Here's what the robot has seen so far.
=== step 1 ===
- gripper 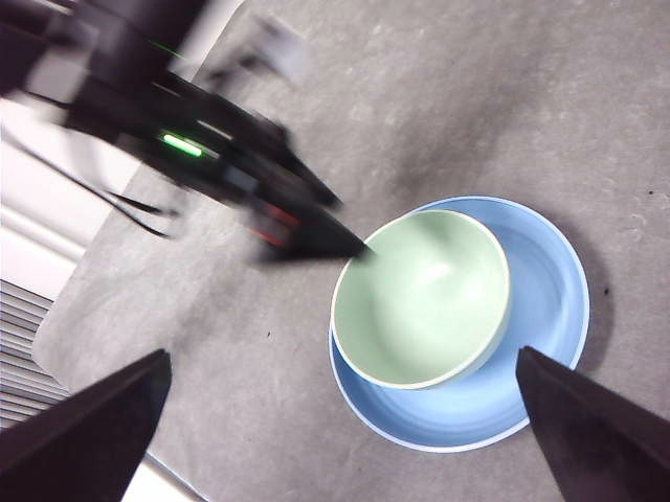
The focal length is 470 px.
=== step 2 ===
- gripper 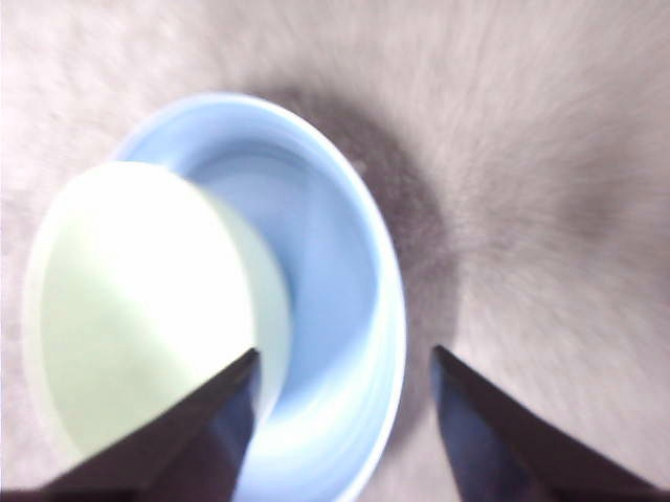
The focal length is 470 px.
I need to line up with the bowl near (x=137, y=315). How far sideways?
4.1 in to the left, approximately.
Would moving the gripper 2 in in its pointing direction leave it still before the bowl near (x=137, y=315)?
Yes.
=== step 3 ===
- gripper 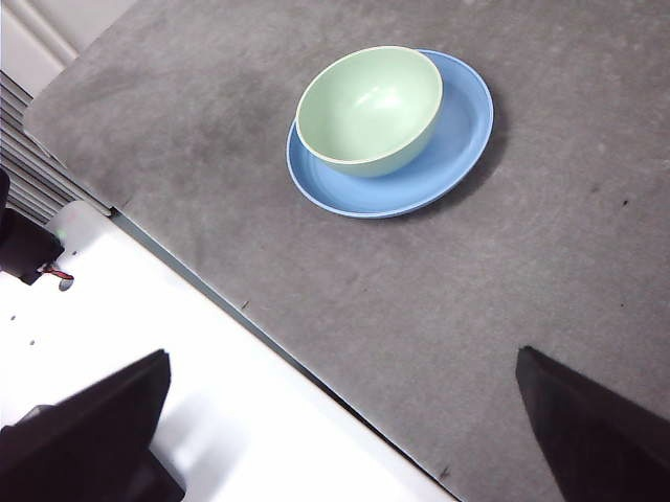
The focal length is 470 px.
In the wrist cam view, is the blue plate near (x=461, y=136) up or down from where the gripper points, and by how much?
Jog 0.5 in up.
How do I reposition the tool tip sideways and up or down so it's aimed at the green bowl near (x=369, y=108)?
Go 1.0 in to the right and 1.3 in up.
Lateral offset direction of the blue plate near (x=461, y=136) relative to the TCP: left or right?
I'd say right.
